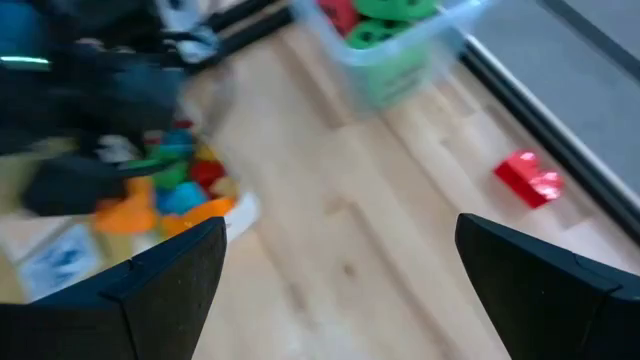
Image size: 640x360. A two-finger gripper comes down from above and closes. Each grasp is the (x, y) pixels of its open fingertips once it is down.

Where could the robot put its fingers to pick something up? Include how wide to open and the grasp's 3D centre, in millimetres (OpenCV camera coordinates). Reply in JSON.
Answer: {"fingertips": [[508, 194], [542, 165]], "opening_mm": 56, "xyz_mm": [242, 2, 376]}

